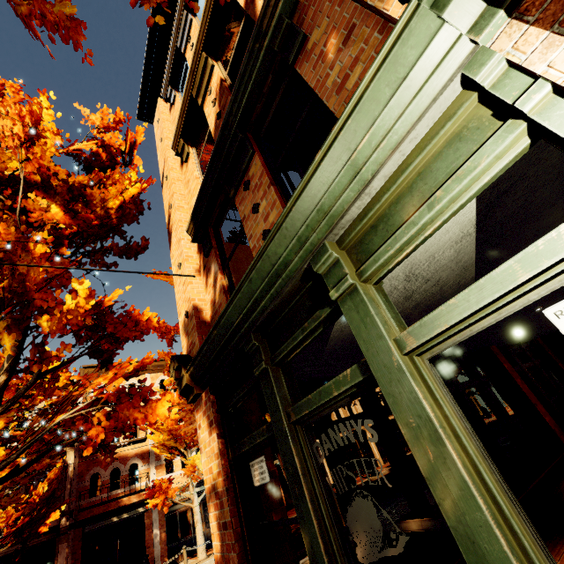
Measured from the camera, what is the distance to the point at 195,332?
15.2ft

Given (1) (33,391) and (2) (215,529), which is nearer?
(2) (215,529)

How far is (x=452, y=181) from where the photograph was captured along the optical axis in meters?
1.61

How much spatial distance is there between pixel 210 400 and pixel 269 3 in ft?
16.6

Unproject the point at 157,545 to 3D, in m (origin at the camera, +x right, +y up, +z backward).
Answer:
(-6.86, -14.48, -15.52)

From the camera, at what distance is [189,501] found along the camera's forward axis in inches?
692

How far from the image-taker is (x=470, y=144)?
5.16ft

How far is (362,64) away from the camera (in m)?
2.25

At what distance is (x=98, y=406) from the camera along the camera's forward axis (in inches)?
154

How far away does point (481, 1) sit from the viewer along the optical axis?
4.43 ft

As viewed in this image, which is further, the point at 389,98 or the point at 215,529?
the point at 215,529

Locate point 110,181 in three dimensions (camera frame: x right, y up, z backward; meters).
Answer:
(-4.10, 2.41, -6.75)

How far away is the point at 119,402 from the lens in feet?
13.1

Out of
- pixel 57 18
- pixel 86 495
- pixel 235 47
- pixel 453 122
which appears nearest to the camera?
pixel 453 122

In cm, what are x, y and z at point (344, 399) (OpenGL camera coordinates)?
(51, -96, -231)

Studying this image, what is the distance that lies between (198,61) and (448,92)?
587cm

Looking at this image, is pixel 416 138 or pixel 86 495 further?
pixel 86 495

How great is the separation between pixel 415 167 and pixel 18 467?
19.9ft

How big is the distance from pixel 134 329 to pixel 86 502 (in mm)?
16995

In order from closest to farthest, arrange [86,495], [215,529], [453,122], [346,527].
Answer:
[453,122] → [346,527] → [215,529] → [86,495]

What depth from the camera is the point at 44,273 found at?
12.9 ft

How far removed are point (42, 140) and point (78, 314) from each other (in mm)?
4872

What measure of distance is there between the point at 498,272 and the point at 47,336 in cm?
497
